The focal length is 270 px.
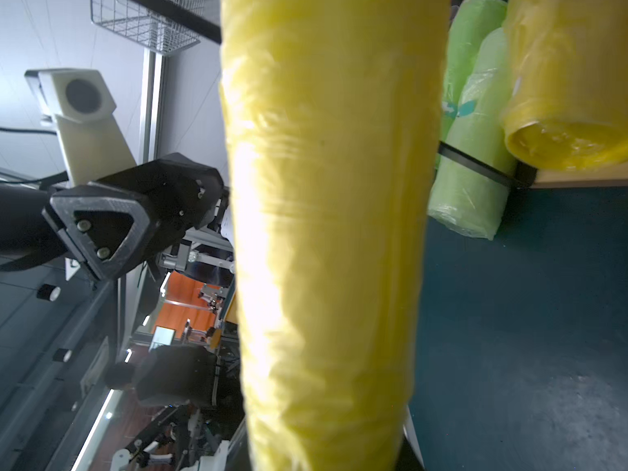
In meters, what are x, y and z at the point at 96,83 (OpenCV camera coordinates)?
(-0.171, -0.111, 0.216)

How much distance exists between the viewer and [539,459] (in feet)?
0.47

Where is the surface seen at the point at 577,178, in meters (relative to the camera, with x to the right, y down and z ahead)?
(0.156, -0.031, 0.160)

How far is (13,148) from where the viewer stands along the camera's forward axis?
56.5 cm

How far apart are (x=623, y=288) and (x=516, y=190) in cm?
8.6

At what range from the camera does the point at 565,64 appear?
13.2cm

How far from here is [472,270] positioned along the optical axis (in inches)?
8.41

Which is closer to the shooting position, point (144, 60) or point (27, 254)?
point (27, 254)

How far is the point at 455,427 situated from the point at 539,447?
54 mm

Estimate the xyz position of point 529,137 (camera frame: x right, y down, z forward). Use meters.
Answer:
(0.123, -0.052, 0.154)

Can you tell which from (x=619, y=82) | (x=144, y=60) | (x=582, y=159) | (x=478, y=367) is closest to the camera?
(x=619, y=82)

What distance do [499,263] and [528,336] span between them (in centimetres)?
4.9

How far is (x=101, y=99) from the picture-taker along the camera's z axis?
0.712ft

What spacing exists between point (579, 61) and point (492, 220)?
0.10 metres

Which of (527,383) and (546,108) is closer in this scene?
(546,108)

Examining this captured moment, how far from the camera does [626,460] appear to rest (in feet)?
0.38

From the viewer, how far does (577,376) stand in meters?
0.14

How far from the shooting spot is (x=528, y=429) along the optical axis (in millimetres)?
152

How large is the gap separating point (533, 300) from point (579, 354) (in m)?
0.03

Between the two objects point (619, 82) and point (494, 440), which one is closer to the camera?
point (619, 82)

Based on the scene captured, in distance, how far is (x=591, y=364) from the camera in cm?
13.5

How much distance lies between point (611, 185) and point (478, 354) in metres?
0.12

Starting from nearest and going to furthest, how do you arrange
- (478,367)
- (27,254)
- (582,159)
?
1. (582,159)
2. (478,367)
3. (27,254)
